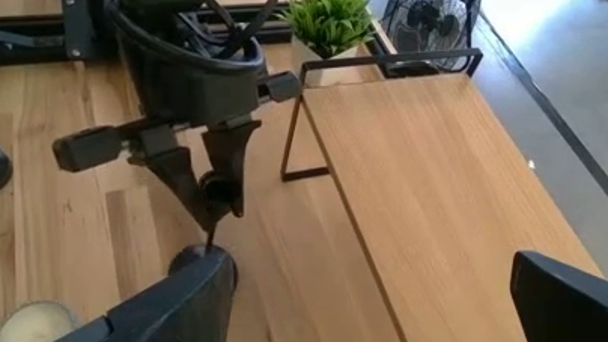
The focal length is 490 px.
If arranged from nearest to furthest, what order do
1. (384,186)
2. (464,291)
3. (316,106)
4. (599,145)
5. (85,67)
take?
(464,291), (384,186), (316,106), (85,67), (599,145)

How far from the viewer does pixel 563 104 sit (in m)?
2.157

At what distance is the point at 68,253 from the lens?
503 millimetres

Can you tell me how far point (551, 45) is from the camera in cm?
243.2

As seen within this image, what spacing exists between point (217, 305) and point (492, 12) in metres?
2.788

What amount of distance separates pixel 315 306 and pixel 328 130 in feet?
0.609

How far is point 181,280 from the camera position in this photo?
8.9 centimetres

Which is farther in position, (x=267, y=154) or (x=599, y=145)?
(x=599, y=145)

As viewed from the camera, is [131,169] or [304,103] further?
[131,169]

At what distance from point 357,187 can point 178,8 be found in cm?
21.0

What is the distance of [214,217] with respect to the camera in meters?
0.393

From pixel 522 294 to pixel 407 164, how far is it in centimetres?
35.3

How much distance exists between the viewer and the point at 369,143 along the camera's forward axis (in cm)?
45.5

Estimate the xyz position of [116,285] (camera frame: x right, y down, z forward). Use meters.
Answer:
(-0.184, 0.113, 0.490)

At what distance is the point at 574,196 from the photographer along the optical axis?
1.821 metres

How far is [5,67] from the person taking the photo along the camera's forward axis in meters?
0.643

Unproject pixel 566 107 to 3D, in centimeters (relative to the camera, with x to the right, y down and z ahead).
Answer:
(119.7, -28.8, 214.5)

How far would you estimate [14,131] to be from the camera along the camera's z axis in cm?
58.5

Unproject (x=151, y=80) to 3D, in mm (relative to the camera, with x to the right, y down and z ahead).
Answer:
(-103, -61, 338)

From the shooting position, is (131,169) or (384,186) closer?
(384,186)

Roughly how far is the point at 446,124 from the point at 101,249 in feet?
1.231

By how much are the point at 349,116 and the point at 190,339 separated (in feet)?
1.327

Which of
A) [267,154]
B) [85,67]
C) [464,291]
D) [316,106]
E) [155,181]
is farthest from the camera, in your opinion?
[85,67]
